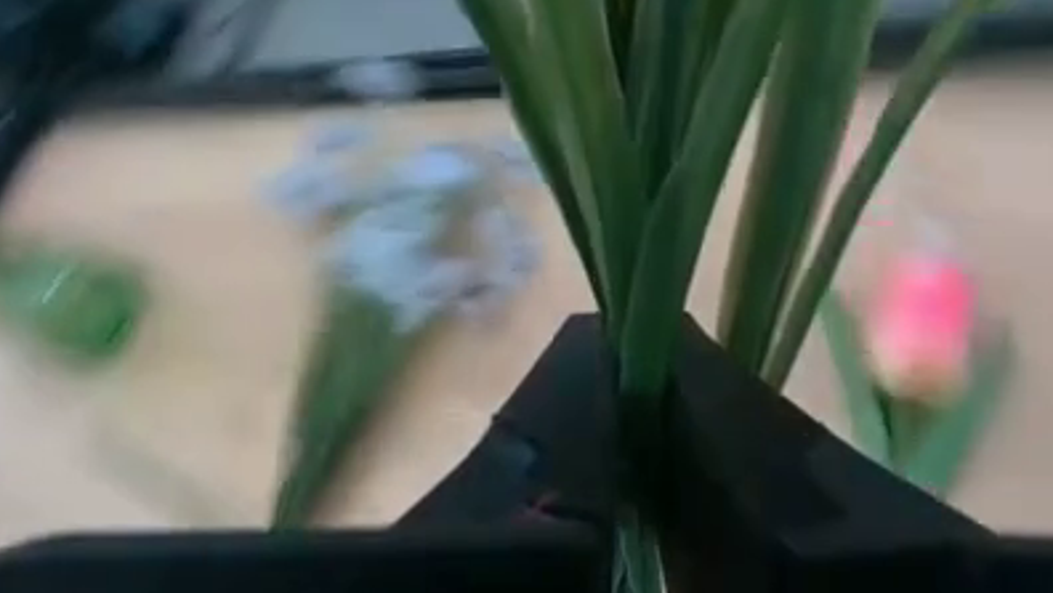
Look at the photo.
[request] Would a gripper entering from the left border of the photo reach the leaf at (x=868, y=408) sooner than one entering from the right border?
[reply] no
[request] If this photo were printed and then turned round through a half circle, which side would the leaf be on, right or left?
[reply] left
